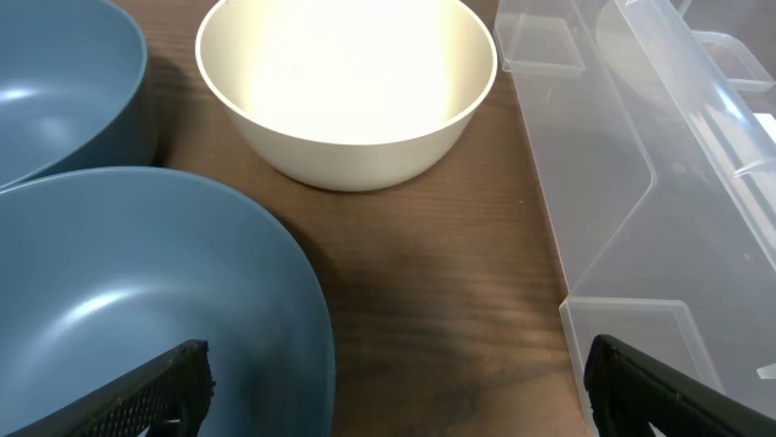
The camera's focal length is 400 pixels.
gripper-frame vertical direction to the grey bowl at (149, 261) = down
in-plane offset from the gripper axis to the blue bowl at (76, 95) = 21.2 centimeters to the left / 3.2 centimeters up
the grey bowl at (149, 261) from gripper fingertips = 15.3 centimeters
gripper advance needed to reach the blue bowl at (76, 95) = 20.2 centimeters
